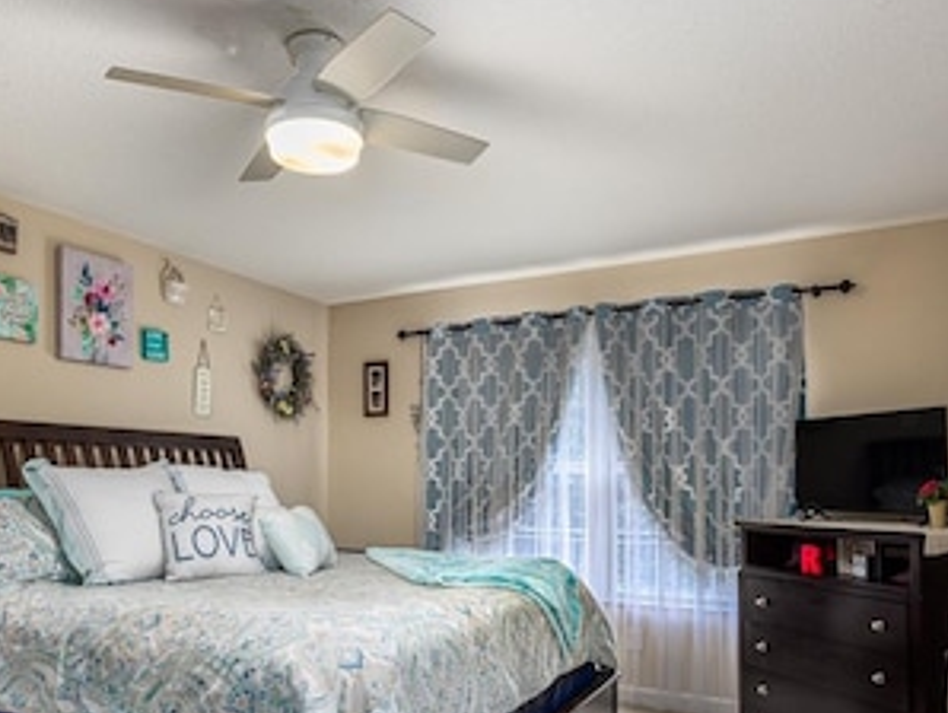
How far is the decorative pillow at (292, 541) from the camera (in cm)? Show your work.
Opposite edges: (263, 540), (332, 541)
Actual span ~ 29.7 cm
Span in the image = sqrt((332 - 263)**2 + (541 - 540)**2) = 69 px
Focal length ~ 780 px
Distance = focal length * actual span / span in the image = 780 * 29.7 / 69 = 335.7 cm
